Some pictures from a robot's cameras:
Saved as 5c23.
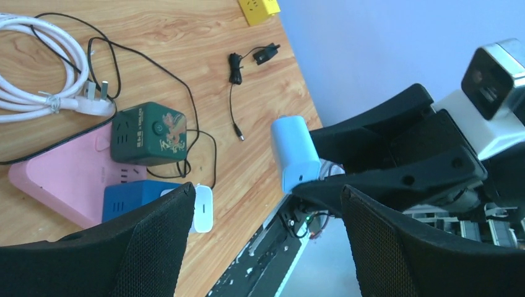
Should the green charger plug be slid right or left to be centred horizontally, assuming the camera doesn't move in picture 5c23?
Right
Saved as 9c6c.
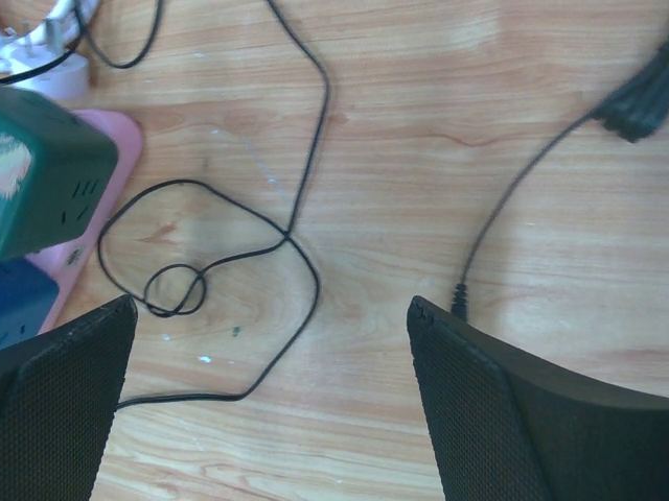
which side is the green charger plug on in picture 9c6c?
Left
